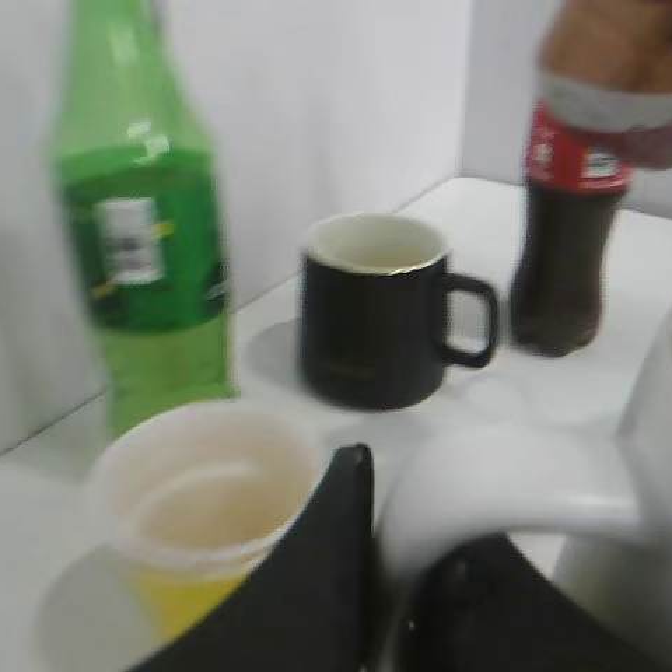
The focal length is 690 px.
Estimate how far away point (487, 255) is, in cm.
57.0
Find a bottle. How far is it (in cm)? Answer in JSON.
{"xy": [133, 157], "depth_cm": 24.3}
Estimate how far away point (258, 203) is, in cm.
46.0
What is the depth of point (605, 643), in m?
0.065
